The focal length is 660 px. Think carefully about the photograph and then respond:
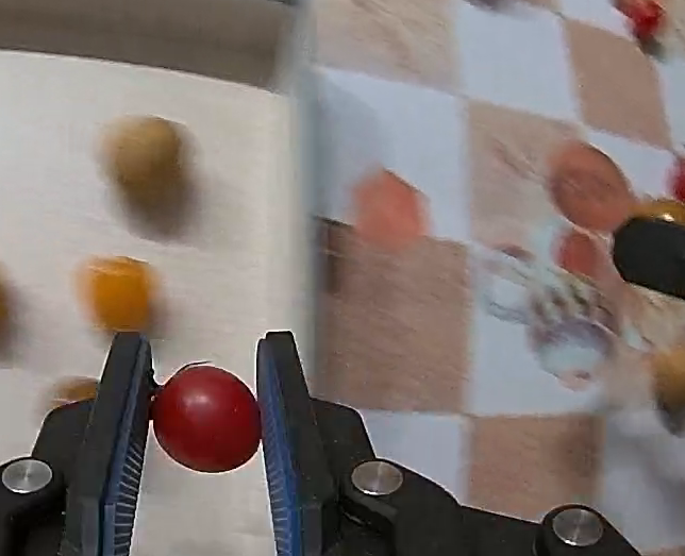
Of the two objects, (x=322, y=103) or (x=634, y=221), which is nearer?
(x=634, y=221)

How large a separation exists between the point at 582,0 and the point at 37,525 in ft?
1.123

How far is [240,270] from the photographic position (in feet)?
0.692

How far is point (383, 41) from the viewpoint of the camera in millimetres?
259

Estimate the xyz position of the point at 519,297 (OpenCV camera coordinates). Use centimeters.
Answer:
(7.0, 0.9, 25.2)

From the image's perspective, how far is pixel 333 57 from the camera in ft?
0.814

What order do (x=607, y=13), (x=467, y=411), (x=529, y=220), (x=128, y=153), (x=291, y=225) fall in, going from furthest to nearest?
(x=607, y=13), (x=529, y=220), (x=467, y=411), (x=291, y=225), (x=128, y=153)

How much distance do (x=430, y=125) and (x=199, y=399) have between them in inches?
6.81

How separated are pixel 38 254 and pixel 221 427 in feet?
0.348

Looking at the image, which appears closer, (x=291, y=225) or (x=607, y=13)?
(x=291, y=225)

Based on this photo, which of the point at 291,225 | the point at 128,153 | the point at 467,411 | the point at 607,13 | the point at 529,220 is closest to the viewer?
the point at 128,153

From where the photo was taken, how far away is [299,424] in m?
0.097

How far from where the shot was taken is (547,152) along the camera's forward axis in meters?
0.275

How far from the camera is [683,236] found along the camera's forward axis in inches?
6.24

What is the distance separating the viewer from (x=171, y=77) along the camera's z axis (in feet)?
0.721

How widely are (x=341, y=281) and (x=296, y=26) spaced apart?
0.090 m

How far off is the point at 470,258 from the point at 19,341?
16.2 centimetres

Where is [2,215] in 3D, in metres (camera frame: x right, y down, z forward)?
(-0.106, -0.018, 0.186)

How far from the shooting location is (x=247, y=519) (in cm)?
19.1

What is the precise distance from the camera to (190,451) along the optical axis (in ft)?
0.383

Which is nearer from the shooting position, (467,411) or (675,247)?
(675,247)

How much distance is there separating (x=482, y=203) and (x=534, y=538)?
0.618 feet

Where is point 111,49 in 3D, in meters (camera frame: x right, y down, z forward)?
(-0.081, -0.081, 0.213)
